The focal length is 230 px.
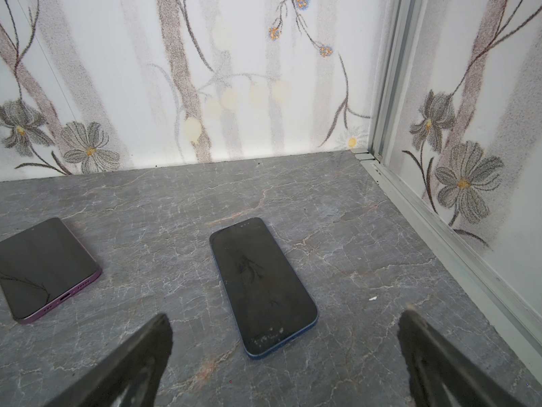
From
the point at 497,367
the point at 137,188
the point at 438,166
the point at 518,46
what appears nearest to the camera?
the point at 497,367

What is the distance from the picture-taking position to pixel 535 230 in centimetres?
23.0

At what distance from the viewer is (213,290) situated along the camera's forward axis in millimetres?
243

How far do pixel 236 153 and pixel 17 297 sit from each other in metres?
0.368

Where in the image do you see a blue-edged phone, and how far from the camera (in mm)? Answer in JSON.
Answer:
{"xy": [263, 285], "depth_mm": 234}

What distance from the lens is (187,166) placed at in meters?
0.454

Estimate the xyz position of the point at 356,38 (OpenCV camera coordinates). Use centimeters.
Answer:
(16.0, -28.8, 41.0)

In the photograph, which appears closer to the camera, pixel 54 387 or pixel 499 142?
pixel 54 387

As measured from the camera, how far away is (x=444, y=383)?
0.227ft

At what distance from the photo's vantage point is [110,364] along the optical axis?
72 millimetres

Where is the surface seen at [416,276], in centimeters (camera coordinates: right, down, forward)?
(15.4, 7.2, 23.5)

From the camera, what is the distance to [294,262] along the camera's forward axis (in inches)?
10.35

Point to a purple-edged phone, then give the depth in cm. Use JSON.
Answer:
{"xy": [41, 267], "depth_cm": 27.3}

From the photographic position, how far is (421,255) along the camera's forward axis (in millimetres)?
254

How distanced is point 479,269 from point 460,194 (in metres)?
0.099

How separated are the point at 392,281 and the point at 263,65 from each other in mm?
395

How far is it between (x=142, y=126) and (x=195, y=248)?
0.307m

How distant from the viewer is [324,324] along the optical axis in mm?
207

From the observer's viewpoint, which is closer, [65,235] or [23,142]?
[65,235]
